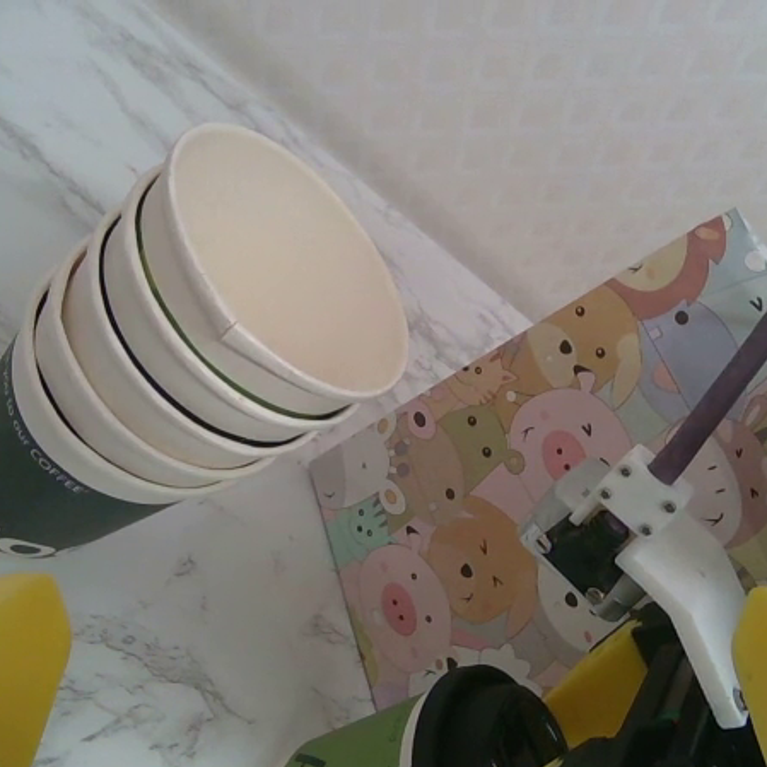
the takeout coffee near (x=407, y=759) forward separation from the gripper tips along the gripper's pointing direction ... 74 millimetres.
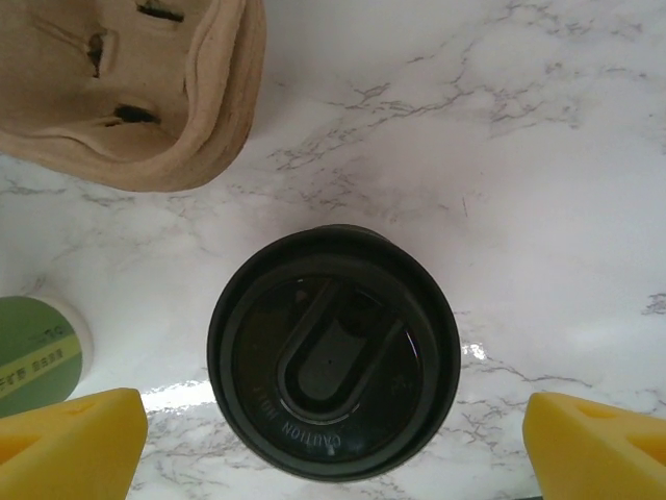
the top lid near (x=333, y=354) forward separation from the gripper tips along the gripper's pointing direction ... 34 millimetres.
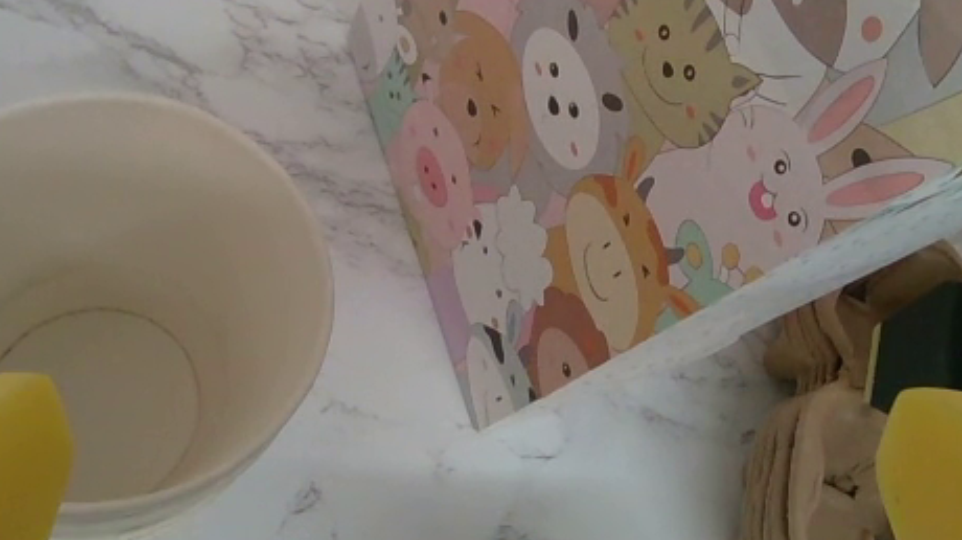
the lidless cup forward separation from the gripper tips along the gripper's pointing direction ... 124 millimetres.
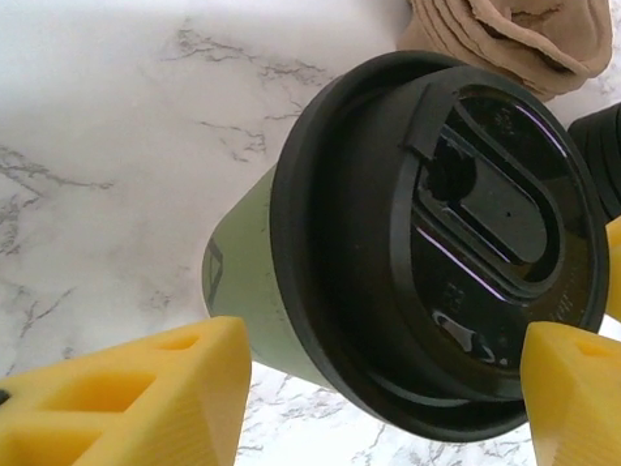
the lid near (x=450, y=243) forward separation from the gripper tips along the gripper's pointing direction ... 10 millimetres.
